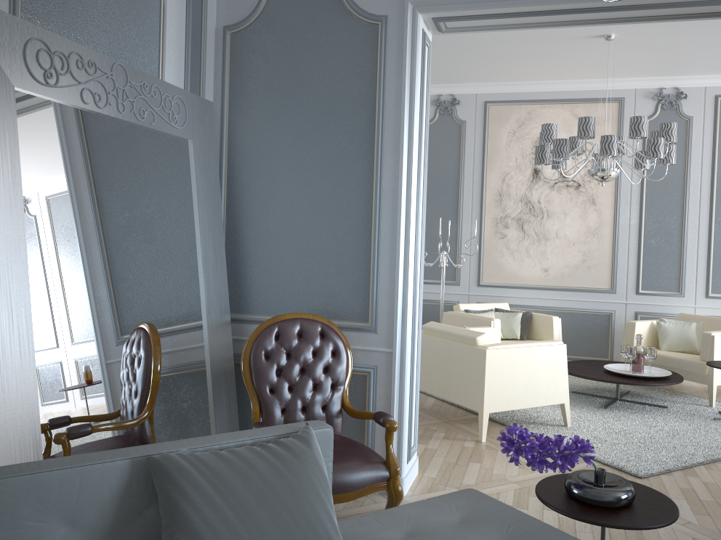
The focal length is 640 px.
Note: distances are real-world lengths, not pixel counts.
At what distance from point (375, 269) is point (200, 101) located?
1.10m

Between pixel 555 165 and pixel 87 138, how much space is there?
12.7 feet

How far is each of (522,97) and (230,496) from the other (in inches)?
222

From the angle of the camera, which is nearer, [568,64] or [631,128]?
[631,128]

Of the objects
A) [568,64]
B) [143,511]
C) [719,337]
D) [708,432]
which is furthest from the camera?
[568,64]

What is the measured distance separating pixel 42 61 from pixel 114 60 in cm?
37

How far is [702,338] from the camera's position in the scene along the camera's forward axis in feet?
16.0

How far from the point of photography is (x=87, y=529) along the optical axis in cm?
136

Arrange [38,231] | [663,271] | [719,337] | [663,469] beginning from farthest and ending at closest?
[663,271] > [719,337] > [663,469] > [38,231]

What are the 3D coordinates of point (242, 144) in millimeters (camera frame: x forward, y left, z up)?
(3114, 572, 611)

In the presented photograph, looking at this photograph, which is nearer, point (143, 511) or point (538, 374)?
point (143, 511)

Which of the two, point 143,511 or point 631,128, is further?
point 631,128

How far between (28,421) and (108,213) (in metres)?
0.76

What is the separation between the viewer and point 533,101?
6.21m

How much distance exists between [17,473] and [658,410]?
4.44 meters

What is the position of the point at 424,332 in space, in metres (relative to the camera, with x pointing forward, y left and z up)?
(4.41, -0.43, -0.42)

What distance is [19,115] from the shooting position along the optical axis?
1916 mm

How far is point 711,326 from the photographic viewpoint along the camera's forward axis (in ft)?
17.6

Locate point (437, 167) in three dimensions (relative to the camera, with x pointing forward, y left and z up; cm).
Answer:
(650, -78, 104)

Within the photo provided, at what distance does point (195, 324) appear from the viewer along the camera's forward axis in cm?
278

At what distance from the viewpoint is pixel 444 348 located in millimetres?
4173

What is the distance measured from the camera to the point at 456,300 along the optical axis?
6.50 m

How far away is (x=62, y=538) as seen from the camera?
4.37 ft
